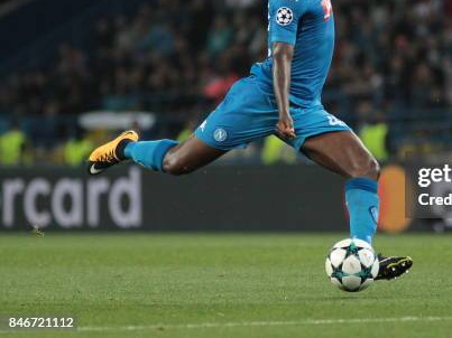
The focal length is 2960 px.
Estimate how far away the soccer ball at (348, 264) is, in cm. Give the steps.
Endpoints: (324, 263), (379, 263)
Actual size: about 30.8 cm
Size in the image = 379 - 324 = 55 px
Depth = focal length * actual size / size in the image = 2960 * 30.8 / 55 = 1657.6 cm
